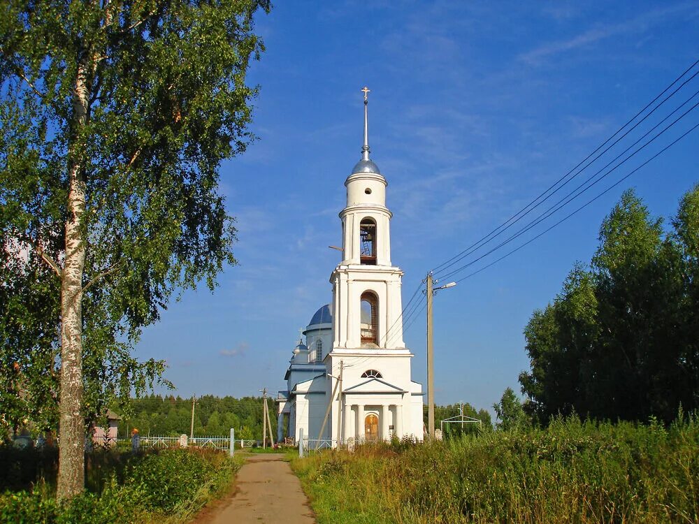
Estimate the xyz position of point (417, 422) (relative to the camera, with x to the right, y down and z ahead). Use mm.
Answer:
(4796, 11289, 42906)

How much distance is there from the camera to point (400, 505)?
11.0 metres

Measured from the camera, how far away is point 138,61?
11.5 m

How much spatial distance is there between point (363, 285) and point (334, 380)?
6.36 meters

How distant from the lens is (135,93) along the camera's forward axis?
1122 cm

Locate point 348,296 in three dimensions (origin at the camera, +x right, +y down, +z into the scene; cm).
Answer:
(-7, 221, 3888)

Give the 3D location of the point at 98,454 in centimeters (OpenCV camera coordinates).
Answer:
(-648, 496, 1572)

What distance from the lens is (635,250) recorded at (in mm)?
29469

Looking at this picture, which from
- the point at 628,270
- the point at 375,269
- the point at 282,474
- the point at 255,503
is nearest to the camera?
the point at 255,503

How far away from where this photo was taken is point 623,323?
1086 inches

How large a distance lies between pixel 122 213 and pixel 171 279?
150 cm

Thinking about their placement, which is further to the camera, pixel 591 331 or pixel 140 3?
pixel 591 331

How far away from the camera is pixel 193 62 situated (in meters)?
11.0

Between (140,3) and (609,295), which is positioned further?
(609,295)

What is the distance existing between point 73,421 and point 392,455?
9921mm

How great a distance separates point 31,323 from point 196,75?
5.27 meters

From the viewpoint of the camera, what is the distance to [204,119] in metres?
11.5

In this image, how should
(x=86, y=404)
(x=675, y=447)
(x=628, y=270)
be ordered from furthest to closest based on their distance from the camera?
(x=628, y=270)
(x=86, y=404)
(x=675, y=447)

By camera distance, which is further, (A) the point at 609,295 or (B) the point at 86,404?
(A) the point at 609,295

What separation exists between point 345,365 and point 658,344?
19.2 metres

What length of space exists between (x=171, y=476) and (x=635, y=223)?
1080 inches

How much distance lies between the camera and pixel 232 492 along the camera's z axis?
55.4ft

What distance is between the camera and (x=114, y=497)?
944cm
